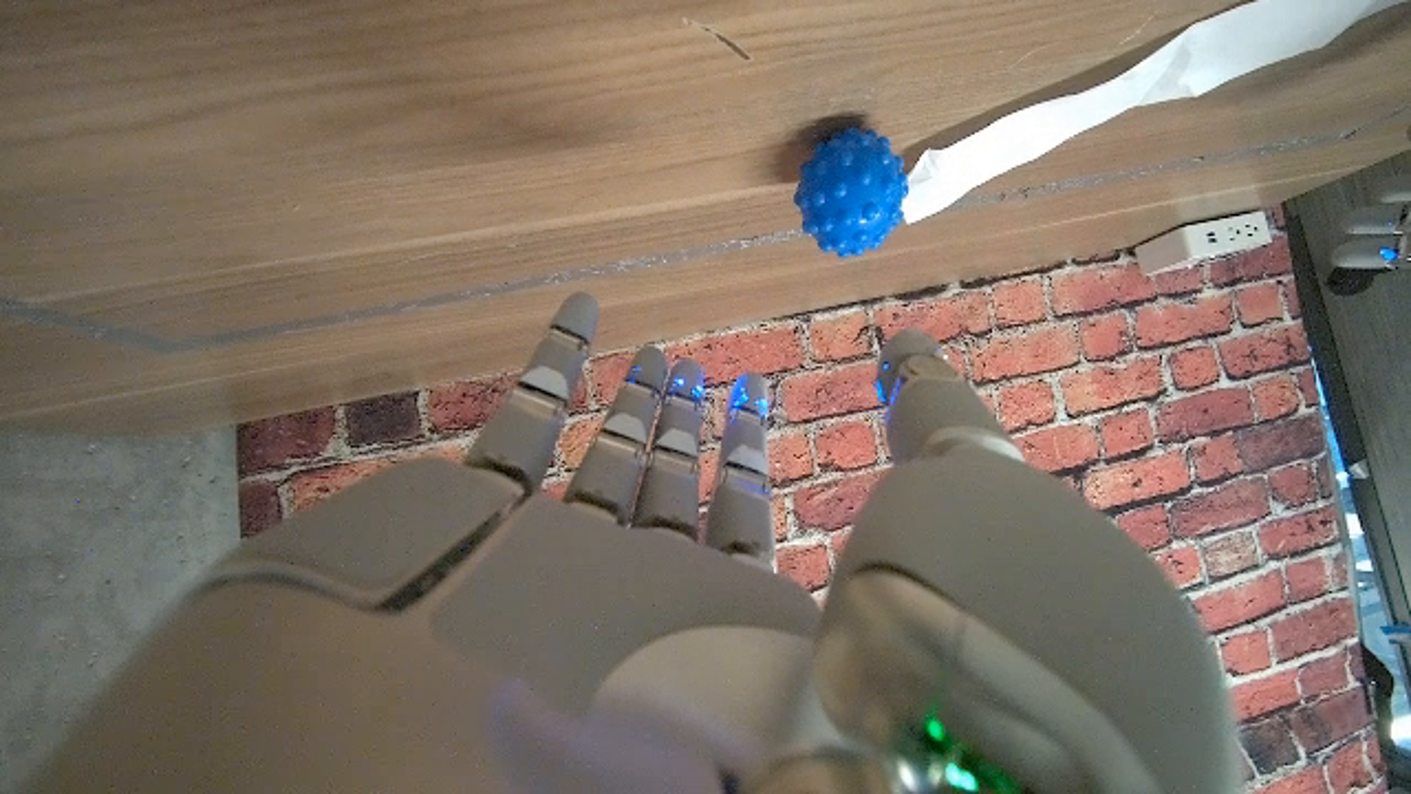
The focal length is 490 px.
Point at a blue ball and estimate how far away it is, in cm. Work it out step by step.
Location: (854, 190)
Endpoints: (798, 207), (906, 176)
Size in pixels = sqrt((906 - 798)^2 + (207 - 176)^2) = 112 px
True size: about 5.6 cm
Distance = focal length * true size / size in pixels = 490 * 5.6 / 112 = 24.5 cm
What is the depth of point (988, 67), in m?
0.252
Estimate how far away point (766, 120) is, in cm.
24.2
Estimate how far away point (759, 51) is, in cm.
19.9
